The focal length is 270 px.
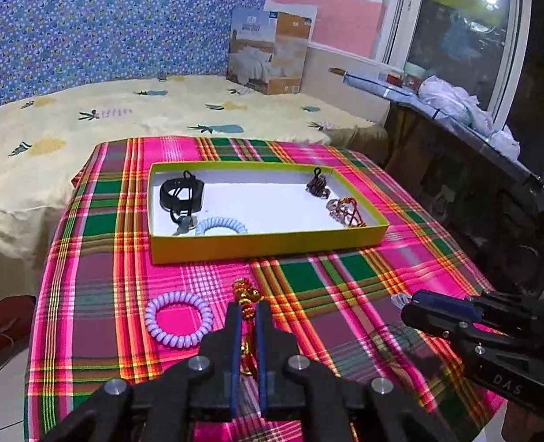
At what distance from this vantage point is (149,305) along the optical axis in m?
0.19

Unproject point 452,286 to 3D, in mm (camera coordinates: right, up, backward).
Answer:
(255, -85, -310)

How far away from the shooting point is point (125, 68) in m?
1.11

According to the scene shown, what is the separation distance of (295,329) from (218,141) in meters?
0.39

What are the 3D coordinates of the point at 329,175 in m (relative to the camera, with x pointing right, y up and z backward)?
(0.094, 0.074, -0.429)

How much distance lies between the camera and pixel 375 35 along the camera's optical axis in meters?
1.20

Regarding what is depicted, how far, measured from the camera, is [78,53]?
0.86m

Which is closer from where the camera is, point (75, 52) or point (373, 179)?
point (373, 179)

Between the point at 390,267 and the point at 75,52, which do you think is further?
the point at 75,52

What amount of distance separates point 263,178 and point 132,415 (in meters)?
0.36

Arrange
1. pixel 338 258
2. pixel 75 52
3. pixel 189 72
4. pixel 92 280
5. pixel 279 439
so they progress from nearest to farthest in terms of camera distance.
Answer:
pixel 279 439, pixel 92 280, pixel 338 258, pixel 75 52, pixel 189 72

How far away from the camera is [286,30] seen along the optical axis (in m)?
1.23

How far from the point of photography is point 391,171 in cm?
108.9

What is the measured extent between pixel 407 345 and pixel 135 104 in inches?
43.46

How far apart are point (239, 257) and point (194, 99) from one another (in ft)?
3.36

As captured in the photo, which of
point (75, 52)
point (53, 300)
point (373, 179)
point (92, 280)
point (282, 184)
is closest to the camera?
point (53, 300)

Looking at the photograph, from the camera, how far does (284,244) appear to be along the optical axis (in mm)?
268

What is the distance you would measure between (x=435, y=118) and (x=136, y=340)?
29.81 inches

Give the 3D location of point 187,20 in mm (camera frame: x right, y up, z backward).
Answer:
(-439, 1151, -1168)

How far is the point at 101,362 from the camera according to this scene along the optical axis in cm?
14.3

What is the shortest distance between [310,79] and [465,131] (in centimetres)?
120.4

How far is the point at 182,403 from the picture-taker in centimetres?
5.6

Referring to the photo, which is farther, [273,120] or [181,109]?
[273,120]
